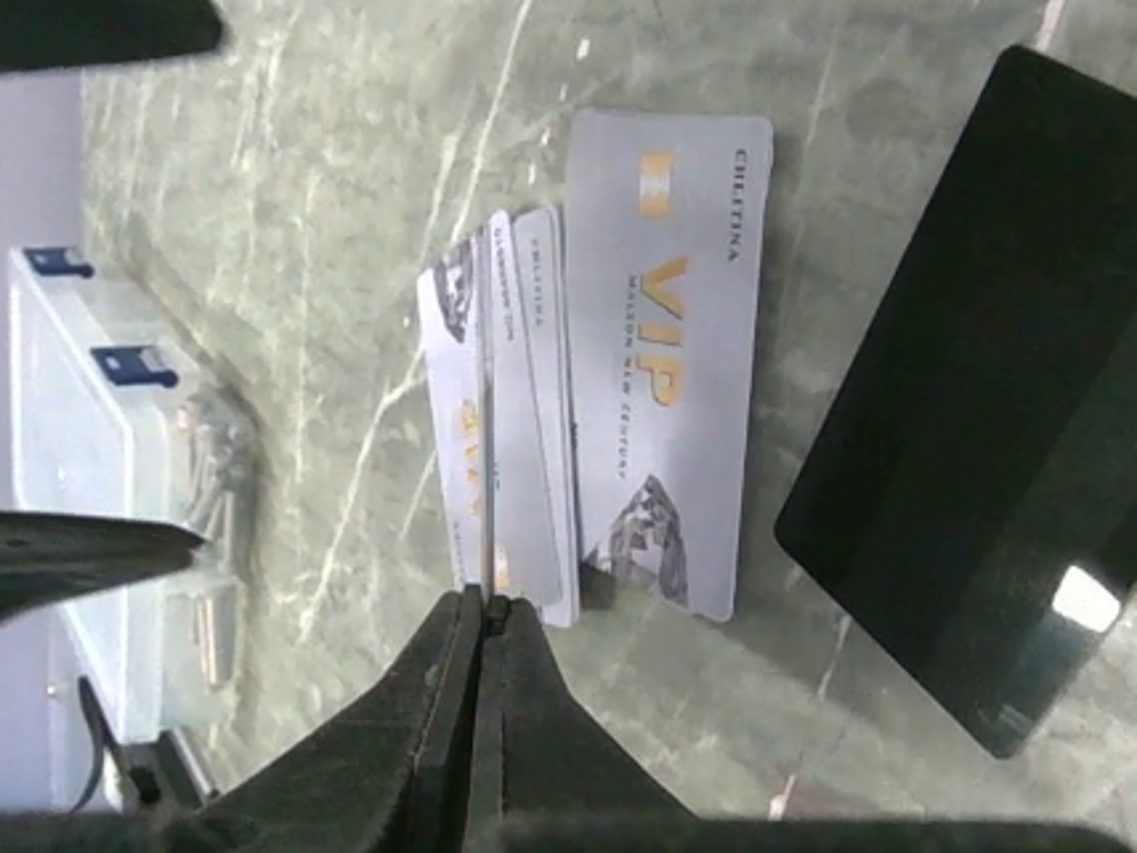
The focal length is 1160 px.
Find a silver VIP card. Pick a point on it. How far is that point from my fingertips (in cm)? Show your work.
Where the fingertips would meet: at (486, 620), depth: about 14.9 cm
Silver VIP card: at (662, 174), depth: about 20.5 cm
Ahead = object depth - fingertip depth = 20.5 - 14.9 = 5.6 cm
Right of the fingertips: about 2.9 cm
Down from the fingertips: about -7.2 cm
Total distance = sqrt(ahead^2 + right^2 + down^2) = sqrt(5.6^2 + 2.9^2 + (-7.2)^2) = 9.6 cm
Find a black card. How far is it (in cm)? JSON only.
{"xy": [1133, 261], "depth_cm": 14.2}
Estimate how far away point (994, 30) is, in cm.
15.5
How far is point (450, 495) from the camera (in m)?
0.290
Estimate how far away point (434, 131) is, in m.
0.282
